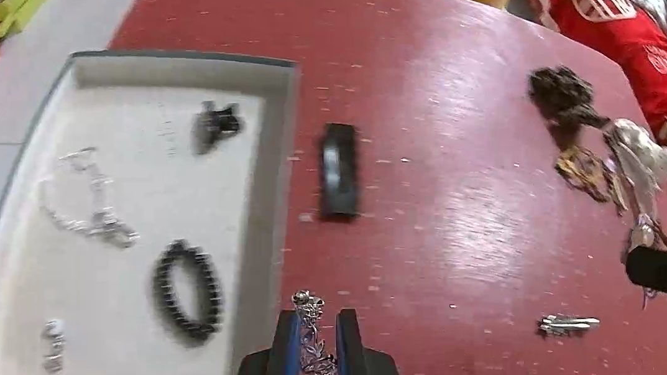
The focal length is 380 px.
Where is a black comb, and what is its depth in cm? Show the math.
Location: (340, 171)
Edge pixels: (319, 172), (358, 171)
Span in pixels = √((358 − 319)² + (172 − 171)²) = 39 px
Actual span ≈ 3.0 cm
Distance = focal length × actual span / span in pixels = 380 × 3.0 / 39 = 29.2 cm
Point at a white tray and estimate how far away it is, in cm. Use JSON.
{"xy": [5, 296], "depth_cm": 20.8}
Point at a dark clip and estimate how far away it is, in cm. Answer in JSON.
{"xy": [216, 124], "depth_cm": 27.7}
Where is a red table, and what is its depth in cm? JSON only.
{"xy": [440, 96], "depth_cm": 35.2}
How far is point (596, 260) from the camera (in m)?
0.30
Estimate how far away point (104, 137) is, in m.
0.27
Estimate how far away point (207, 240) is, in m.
0.25
